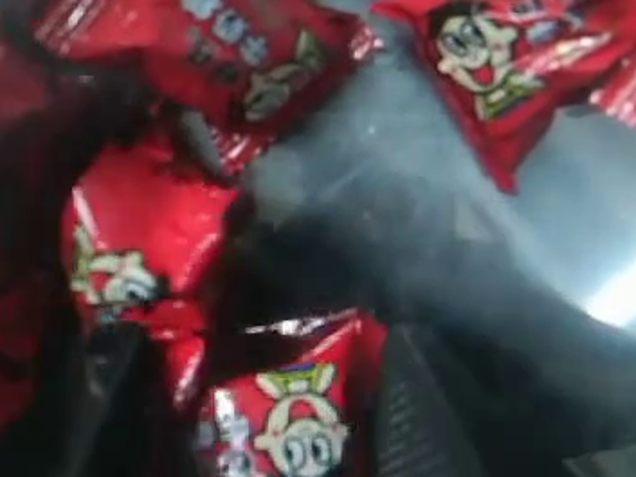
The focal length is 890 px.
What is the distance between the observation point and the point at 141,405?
4.41 inches

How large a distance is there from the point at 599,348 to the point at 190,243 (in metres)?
0.061

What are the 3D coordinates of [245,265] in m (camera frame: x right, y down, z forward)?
(-0.011, 0.004, 0.130)

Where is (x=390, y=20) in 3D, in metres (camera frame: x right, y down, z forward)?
(0.010, -0.030, 0.122)

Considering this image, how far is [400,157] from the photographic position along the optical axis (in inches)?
5.00

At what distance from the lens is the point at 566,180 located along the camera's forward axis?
0.416 feet

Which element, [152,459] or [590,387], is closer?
[152,459]

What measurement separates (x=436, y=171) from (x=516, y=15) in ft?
0.097

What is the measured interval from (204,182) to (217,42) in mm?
21

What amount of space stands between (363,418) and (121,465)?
2.9 centimetres

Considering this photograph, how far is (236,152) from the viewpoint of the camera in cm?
12.6

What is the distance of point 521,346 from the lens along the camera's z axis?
13.1 cm

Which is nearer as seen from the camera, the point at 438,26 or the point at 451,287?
the point at 438,26

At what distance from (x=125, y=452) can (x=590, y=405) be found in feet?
0.220

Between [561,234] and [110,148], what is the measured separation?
64mm

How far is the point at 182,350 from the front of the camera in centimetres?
10.9

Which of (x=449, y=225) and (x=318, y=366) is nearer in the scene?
(x=318, y=366)

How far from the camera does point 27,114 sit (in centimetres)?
10.6

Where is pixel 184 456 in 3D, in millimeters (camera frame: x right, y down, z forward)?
(-16, 26, 107)

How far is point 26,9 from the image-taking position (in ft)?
0.312

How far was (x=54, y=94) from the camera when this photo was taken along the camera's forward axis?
107mm
